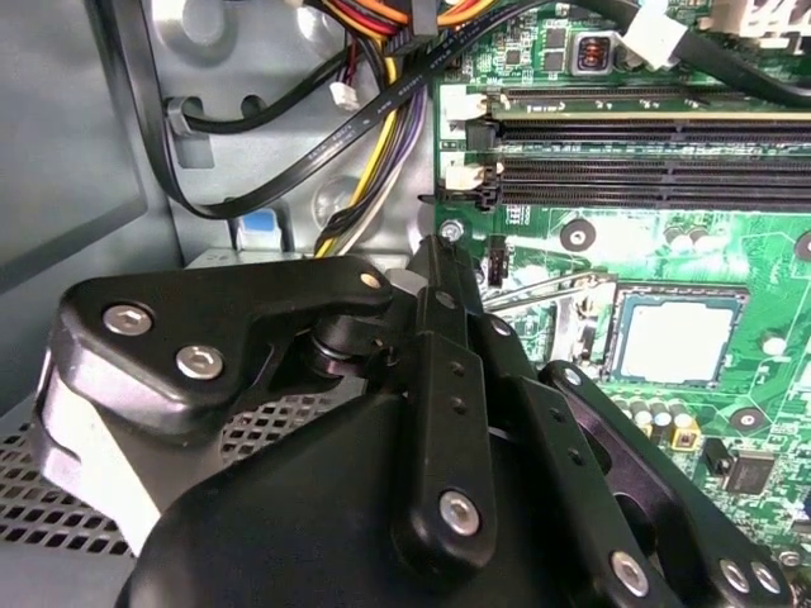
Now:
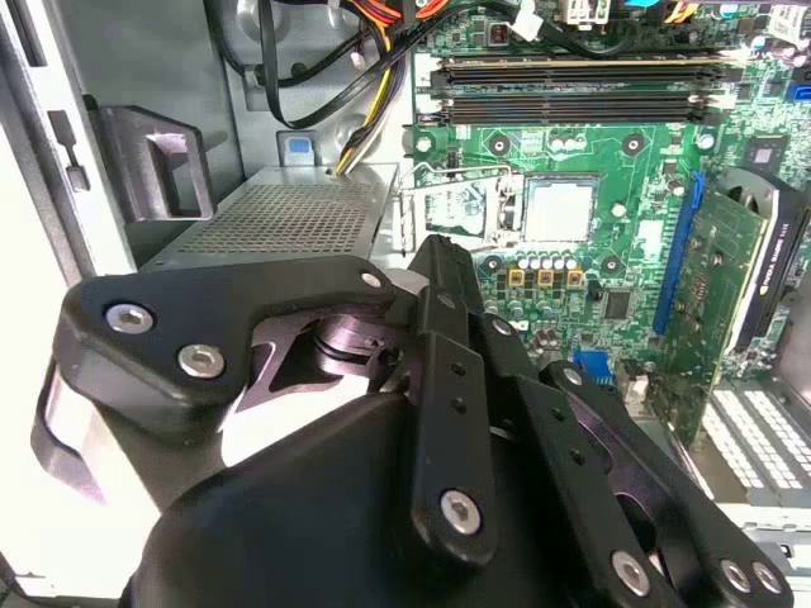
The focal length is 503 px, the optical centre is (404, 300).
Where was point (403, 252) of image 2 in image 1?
hidden
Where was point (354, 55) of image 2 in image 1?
[336, 86]
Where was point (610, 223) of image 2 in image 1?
[754, 361]
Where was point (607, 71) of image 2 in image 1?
[788, 124]
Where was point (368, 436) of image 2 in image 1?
on the gripper
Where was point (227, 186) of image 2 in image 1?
hidden
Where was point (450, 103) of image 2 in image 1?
[498, 169]
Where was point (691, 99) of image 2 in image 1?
out of view
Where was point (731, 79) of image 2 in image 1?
out of view
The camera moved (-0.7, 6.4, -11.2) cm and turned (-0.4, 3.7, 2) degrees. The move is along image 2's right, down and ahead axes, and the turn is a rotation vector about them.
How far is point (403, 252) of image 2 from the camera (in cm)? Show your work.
Match in image 1: hidden, so can't triangulate
Estimated depth ~ 33.0 cm
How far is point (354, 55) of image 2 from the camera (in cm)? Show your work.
Match in image 1: (336, 86)
Lens distortion: small
Corrected for the turn = (336, 86) rotated by (0.4, -3.7, -2) degrees = (295, 82)
Shift in x = 295 - 354 = -59 px
Pixels from centre = 295 - 404 = -109 px
Depth = (focal length * move right - pixels from centre * move ahead) / shift = (503 * (-0.7) - (-109) * (-11.2)) / (-59) = (-352.1 - 1220.8) / (-59) = -1572.9 / (-59) = 26.7 cm
